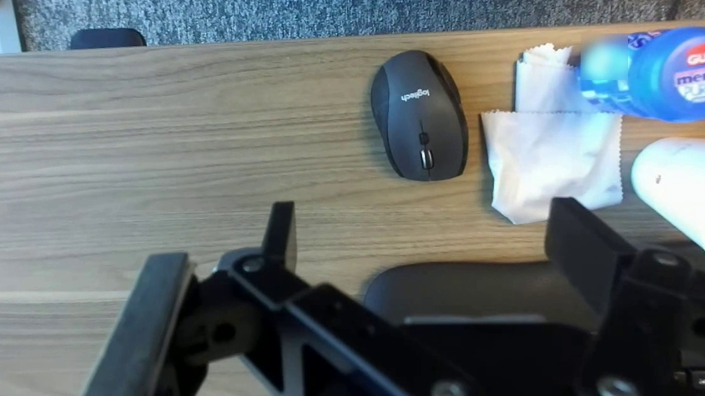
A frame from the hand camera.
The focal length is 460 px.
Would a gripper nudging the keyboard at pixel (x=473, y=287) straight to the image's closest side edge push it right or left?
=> right
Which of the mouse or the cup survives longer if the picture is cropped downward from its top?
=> the cup
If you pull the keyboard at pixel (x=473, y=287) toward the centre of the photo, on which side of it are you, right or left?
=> left
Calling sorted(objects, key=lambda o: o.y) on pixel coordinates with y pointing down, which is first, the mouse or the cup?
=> the mouse
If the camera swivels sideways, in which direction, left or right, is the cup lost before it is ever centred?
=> left
